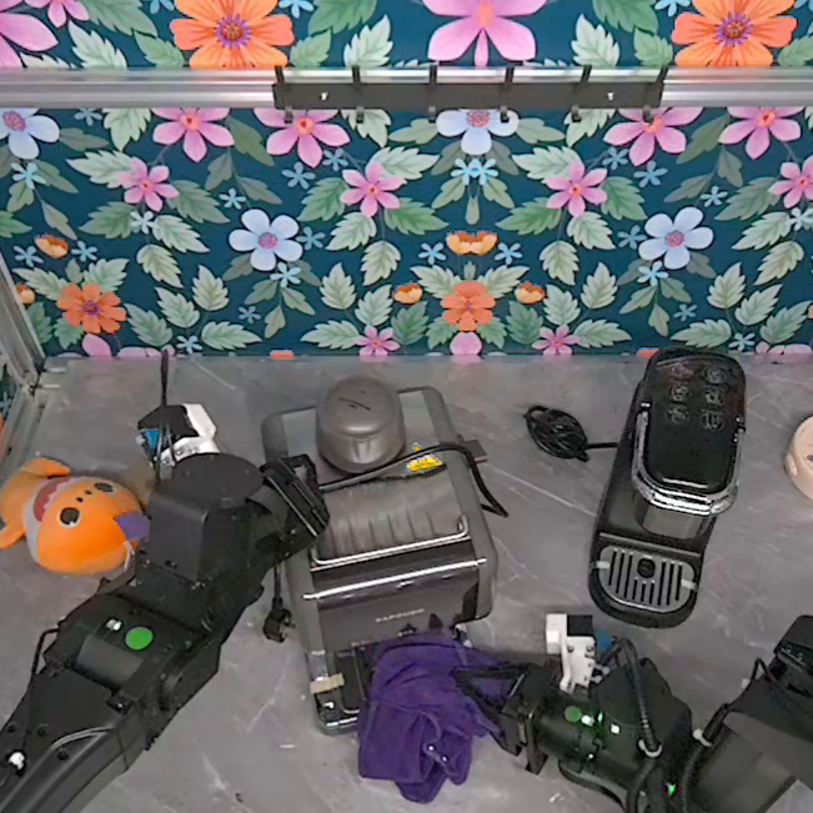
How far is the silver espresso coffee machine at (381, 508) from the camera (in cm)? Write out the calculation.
True span ≈ 21.0 cm
Edges: (368, 380), (394, 636)
Span in the image = √((394 − 368)² + (636 − 380)²) = 257 px
Focal length ≈ 910 px
Depth = focal length × true span ÷ span in the image = 910 × 21.0 ÷ 257 = 74.4 cm
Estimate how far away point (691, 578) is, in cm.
99.4
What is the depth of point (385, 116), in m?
0.998
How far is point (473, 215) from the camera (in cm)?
109.6
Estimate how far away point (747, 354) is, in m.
1.258
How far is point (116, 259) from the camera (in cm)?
114.1
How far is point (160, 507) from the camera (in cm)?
55.1
